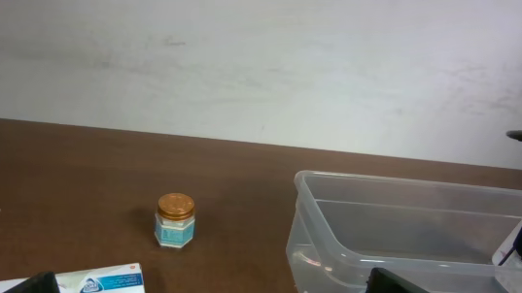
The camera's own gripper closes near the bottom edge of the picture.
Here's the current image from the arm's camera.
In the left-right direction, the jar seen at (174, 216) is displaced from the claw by 0.043 meters left.
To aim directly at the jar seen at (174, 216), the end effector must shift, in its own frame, down.
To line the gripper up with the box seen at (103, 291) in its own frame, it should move 0.093 meters left and 0.129 meters down.
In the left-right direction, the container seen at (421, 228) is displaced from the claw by 0.242 meters right.
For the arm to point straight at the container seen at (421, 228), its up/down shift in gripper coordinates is 0.146 meters down.
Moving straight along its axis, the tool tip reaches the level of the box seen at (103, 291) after 0.120 meters.
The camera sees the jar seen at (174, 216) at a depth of 0.331 meters.
